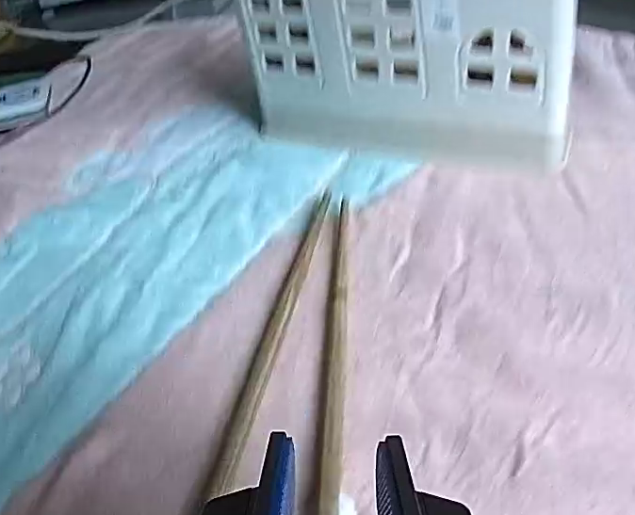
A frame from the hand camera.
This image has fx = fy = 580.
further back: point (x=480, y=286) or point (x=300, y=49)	point (x=300, y=49)
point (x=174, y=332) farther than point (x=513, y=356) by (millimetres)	42
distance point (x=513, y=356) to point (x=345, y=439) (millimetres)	72
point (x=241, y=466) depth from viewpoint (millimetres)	198
